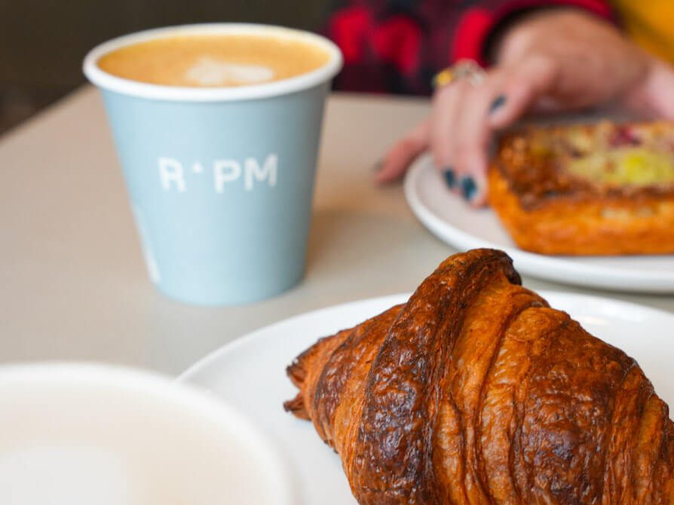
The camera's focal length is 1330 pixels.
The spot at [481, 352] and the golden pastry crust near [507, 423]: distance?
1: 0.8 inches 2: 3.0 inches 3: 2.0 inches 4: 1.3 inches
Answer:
1
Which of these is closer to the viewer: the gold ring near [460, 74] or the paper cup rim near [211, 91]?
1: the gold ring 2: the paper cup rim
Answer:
2
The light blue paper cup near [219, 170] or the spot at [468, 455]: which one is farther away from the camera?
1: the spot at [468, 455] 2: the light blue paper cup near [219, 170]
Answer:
2
